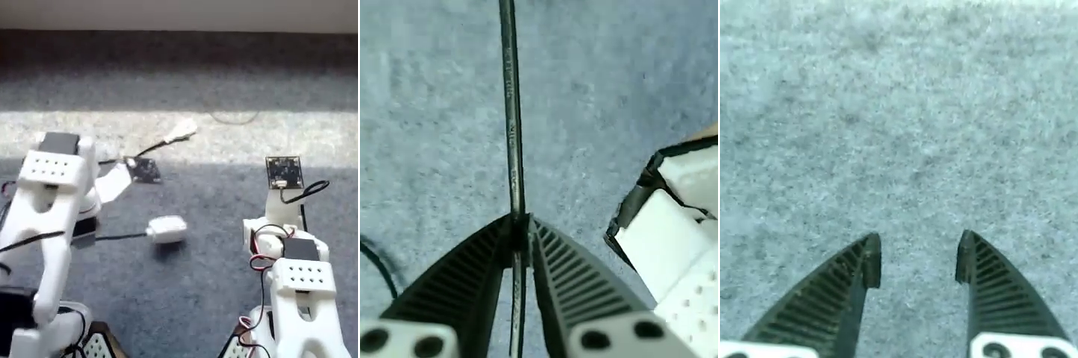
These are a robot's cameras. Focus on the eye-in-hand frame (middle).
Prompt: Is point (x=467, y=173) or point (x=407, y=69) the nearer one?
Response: point (x=407, y=69)

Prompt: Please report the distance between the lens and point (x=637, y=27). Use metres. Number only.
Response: 0.156

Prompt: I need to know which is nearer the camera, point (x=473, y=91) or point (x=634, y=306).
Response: point (x=634, y=306)

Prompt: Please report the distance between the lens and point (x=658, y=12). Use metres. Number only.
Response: 0.155

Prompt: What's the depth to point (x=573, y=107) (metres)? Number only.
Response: 0.169

